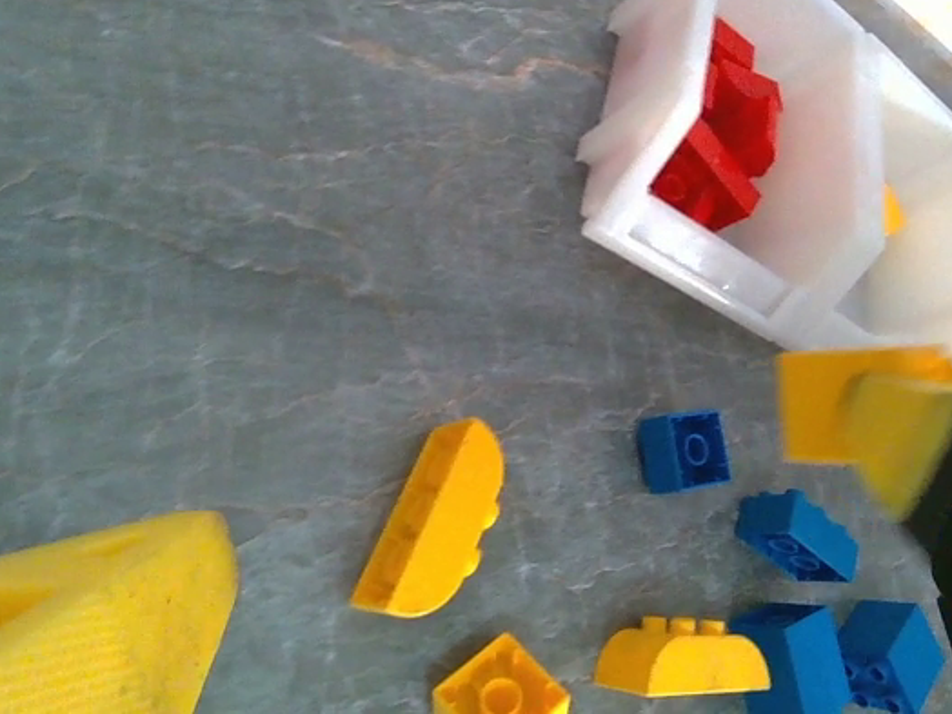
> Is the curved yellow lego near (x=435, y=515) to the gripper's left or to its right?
left
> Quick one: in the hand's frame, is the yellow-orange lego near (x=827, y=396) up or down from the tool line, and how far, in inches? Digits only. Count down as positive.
2.0
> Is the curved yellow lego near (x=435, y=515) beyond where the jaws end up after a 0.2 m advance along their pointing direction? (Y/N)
N
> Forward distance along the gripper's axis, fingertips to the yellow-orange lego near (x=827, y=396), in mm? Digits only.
107
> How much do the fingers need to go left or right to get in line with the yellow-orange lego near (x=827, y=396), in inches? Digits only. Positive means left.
-2.9
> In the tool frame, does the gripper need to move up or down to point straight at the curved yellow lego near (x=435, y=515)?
down
